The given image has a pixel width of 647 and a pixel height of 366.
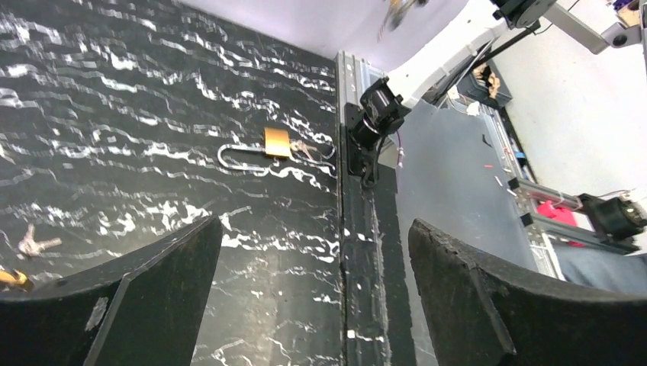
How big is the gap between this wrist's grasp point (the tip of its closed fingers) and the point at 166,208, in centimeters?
38.6

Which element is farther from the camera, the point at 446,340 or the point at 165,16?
the point at 165,16

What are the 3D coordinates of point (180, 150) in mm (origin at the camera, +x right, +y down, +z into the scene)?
(-219, -57, 526)

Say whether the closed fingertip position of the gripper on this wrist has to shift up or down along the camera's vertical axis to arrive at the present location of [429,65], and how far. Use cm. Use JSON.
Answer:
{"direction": "up", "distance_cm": 21.8}

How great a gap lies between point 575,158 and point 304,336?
2.501 m

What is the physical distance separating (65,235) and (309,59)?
61.0 cm

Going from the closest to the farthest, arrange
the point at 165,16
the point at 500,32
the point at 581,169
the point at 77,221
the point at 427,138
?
1. the point at 77,221
2. the point at 500,32
3. the point at 165,16
4. the point at 427,138
5. the point at 581,169

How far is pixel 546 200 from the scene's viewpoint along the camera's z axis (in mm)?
887

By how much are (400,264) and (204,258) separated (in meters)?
0.510

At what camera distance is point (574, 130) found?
2.239 metres

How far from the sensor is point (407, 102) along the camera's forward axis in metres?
0.581

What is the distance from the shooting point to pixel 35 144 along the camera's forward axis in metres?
0.441

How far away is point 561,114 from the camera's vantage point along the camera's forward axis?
2.340m

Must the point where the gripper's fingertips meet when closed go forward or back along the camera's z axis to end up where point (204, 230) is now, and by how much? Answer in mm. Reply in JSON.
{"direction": "back", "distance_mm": 21}

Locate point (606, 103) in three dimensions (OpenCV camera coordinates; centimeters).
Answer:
(185.7, -53.2, 209.0)

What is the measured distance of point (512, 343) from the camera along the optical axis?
0.070 m

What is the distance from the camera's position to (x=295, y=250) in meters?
0.521

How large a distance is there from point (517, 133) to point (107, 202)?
115.70 inches

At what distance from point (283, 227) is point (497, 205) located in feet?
1.858

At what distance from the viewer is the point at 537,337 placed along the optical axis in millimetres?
62

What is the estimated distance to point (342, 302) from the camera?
0.513 meters

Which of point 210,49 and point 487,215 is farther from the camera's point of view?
point 487,215

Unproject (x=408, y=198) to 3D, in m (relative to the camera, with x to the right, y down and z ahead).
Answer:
(0.189, 0.026, 0.687)

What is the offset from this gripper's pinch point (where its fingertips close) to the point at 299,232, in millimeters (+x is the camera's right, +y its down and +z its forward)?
(-27, 58, 389)

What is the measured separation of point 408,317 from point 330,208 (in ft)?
0.731

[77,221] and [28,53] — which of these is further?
[28,53]

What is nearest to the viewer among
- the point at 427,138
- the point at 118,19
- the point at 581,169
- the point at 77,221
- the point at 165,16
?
the point at 77,221
